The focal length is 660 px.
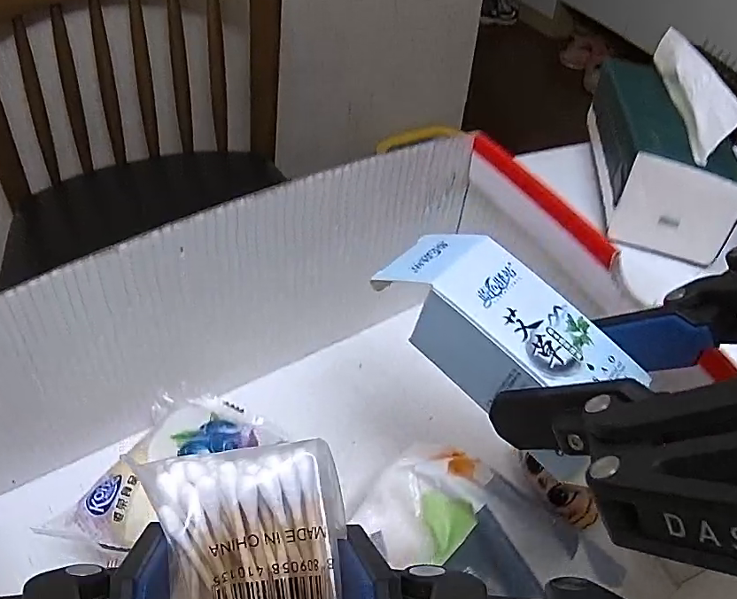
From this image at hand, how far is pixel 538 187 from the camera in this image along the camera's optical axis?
0.896 ft

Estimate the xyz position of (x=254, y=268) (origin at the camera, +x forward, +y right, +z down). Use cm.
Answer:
(26.5, -4.6, -1.3)

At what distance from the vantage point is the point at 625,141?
404mm

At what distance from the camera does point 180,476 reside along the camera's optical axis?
0.453 feet

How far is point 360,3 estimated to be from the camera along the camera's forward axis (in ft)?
3.493

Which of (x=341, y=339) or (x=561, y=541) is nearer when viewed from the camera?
(x=561, y=541)

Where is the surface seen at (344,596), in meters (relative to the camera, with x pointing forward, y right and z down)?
(0.125, -0.004, 0.060)

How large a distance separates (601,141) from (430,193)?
0.766 ft

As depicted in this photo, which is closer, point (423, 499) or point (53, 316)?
point (53, 316)

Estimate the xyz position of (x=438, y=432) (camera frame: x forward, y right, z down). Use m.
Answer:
(0.309, 0.034, 0.062)

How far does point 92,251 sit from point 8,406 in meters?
0.664

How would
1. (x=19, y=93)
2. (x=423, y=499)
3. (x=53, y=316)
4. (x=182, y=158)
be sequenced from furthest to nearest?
(x=182, y=158) > (x=19, y=93) > (x=423, y=499) > (x=53, y=316)

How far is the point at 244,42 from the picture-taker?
2.978ft

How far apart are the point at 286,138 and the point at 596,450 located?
1101mm

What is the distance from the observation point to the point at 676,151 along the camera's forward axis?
0.383 metres

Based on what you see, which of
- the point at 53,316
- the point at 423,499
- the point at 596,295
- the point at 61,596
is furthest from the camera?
the point at 596,295

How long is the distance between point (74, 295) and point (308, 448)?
12.2 centimetres

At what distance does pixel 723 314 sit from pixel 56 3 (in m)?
0.866

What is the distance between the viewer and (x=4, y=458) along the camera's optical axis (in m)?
0.242

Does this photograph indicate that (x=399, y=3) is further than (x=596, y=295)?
Yes

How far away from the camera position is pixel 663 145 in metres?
0.386

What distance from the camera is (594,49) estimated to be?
234.8 centimetres

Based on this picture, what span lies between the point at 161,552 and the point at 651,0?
2.459 metres
